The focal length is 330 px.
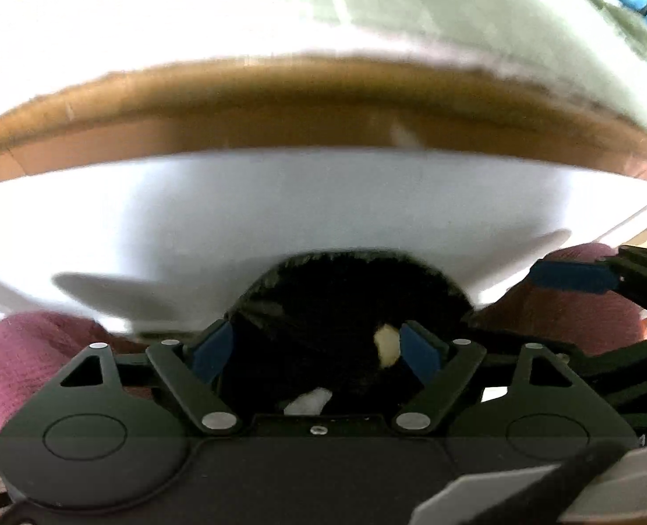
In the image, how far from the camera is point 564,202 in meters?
0.291

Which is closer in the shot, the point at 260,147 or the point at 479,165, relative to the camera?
the point at 260,147

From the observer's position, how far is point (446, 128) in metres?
0.141

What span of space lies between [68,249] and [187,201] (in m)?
0.168

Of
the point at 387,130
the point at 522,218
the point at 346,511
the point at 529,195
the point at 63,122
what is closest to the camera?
the point at 346,511

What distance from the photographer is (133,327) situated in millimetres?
550

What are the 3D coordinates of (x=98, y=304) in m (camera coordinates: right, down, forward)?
(-0.360, 0.072, 0.442)

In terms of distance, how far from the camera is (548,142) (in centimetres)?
14.8

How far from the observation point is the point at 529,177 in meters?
0.240

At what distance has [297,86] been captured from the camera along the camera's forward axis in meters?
0.100

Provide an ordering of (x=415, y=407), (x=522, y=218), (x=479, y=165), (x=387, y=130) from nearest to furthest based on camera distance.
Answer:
(x=415, y=407) → (x=387, y=130) → (x=479, y=165) → (x=522, y=218)

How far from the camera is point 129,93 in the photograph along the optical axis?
0.285 feet

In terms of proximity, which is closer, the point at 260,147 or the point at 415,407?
the point at 415,407

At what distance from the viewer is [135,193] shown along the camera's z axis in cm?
20.1

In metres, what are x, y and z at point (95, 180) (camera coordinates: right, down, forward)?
(-0.152, -0.053, 0.178)

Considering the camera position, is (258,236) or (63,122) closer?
(63,122)

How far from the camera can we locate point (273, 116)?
4.92 inches

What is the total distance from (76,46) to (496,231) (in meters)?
0.396

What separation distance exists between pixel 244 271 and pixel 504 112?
1.022 ft

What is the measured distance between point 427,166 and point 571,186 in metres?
0.184

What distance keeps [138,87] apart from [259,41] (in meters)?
0.043

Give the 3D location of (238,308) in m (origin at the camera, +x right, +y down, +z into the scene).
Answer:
(-0.082, 0.045, 0.312)

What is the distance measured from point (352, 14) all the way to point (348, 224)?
0.205 m
